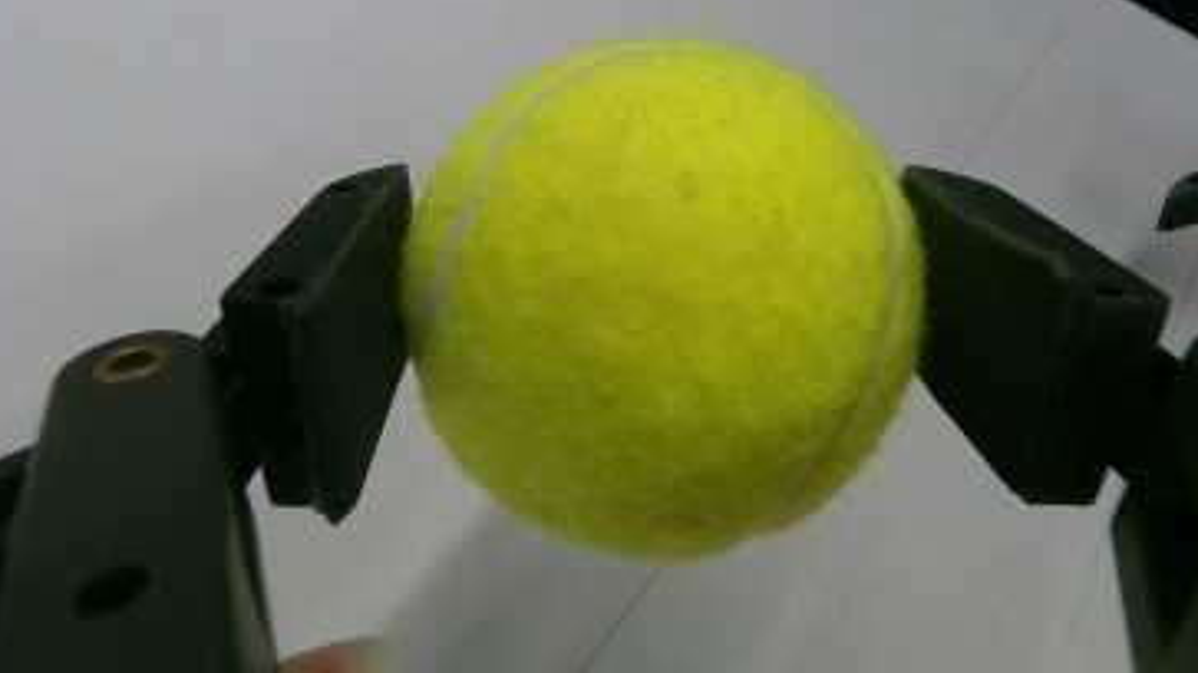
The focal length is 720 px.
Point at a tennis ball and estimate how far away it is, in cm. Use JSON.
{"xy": [661, 258], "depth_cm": 7.0}
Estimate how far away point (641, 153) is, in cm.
7.2
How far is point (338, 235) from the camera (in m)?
0.084
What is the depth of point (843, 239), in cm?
7.5
